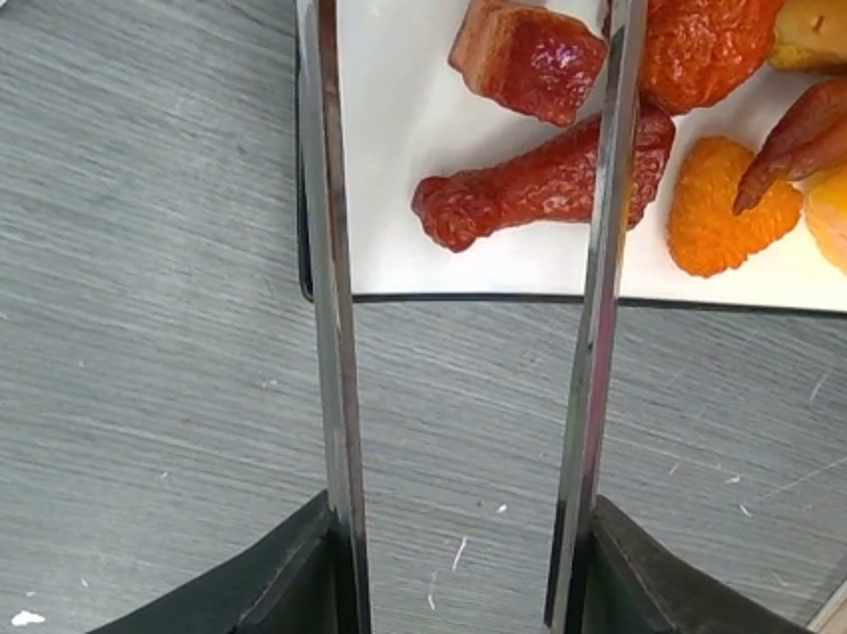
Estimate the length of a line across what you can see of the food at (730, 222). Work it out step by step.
True span ≈ 2.9 cm
Opposite edges: (677, 176), (762, 249)
Apparent span = √((762 − 677)² + (249 − 176)²) = 112 px
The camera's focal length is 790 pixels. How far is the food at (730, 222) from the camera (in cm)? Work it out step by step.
Depth = focal length × true span / apparent span = 790 × 2.9 / 112 = 20.5 cm
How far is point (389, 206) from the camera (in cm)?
18.9
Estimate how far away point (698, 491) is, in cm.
29.0
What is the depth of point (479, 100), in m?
0.183
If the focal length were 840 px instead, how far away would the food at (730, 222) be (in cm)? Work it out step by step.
Depth = focal length × true span / apparent span = 840 × 2.9 / 112 = 21.8 cm
